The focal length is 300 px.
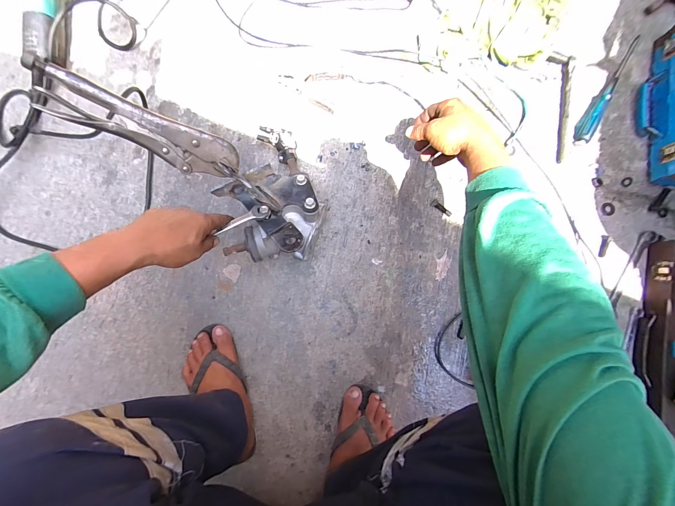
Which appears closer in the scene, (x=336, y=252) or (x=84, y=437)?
(x=84, y=437)

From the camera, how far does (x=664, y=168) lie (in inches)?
23.67

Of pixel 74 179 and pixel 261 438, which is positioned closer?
pixel 261 438

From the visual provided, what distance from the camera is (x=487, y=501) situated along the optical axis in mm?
216

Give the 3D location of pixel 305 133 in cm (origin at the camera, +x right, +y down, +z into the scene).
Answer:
(-6.8, -25.2, 62.4)

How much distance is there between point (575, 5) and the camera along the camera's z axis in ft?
2.238

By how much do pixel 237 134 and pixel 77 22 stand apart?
0.454m

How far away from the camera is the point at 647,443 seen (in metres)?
0.160

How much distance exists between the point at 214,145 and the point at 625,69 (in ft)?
2.885

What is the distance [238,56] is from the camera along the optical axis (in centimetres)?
64.9

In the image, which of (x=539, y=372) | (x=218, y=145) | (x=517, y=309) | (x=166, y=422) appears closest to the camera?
(x=539, y=372)

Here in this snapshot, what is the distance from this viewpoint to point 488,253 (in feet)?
0.910

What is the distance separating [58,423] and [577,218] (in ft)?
2.751

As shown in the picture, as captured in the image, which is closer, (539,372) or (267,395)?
(539,372)

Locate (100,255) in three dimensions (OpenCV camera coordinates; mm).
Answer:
(-239, 2, 299)

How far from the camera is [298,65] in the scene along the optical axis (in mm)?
631

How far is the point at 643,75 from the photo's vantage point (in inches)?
25.36

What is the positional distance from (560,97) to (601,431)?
0.745 metres

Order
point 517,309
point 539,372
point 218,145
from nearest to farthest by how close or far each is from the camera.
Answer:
point 539,372
point 517,309
point 218,145

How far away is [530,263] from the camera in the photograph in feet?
0.809

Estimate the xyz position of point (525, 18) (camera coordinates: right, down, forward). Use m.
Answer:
(0.394, -0.492, 0.620)

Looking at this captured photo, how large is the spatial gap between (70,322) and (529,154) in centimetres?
100.0

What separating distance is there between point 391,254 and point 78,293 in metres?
0.479
